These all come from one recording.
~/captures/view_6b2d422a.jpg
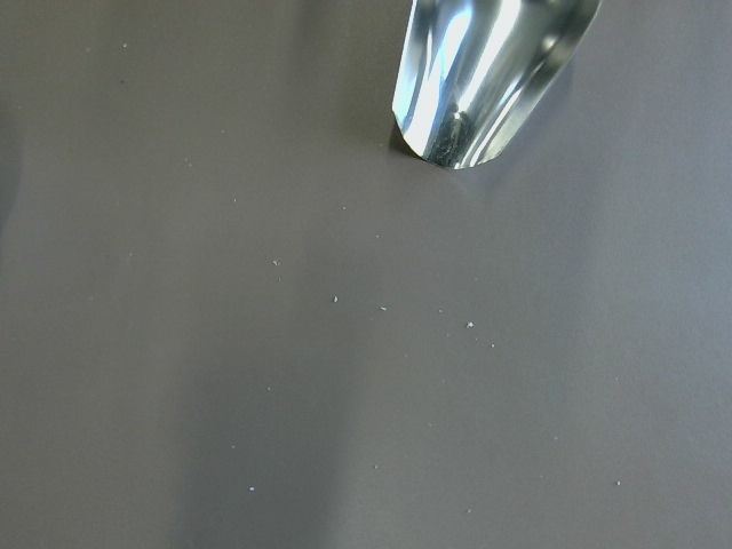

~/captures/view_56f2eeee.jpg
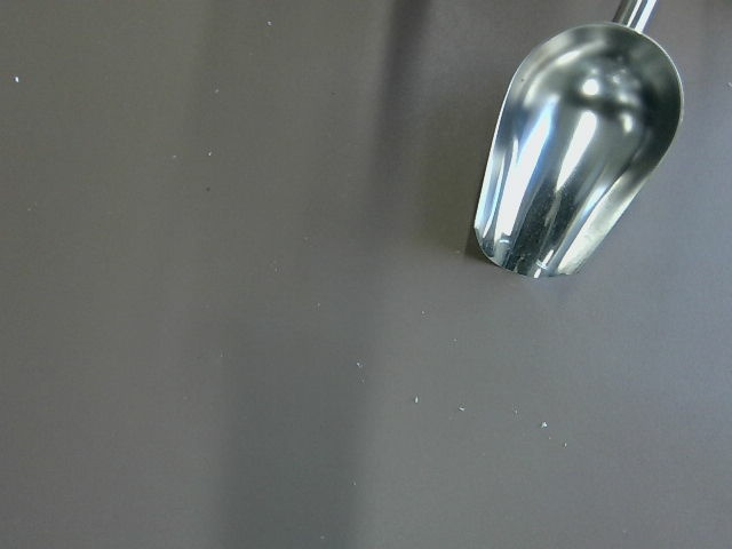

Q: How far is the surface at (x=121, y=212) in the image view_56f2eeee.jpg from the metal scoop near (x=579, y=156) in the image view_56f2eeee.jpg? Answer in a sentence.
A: My estimate is 29.2 centimeters.
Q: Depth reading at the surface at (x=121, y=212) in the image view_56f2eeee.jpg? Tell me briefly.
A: Around 35.0 centimeters.
